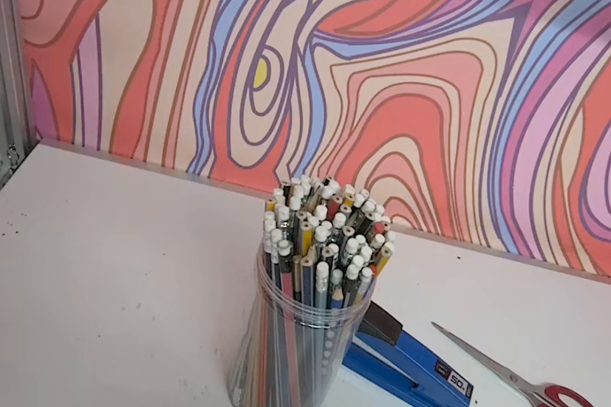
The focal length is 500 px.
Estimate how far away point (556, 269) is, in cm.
68.0
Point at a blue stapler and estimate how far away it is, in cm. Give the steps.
Location: (386, 357)
Opposite edges: (396, 395), (425, 347)
Size in pixels = sqrt((425 - 396)**2 + (395 - 347)**2) = 56 px
Physical size ~ 5.2 cm
Distance = focal length * physical size / size in pixels = 500 * 5.2 / 56 = 46.4 cm
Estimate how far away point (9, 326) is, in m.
0.413
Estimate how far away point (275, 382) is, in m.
0.365
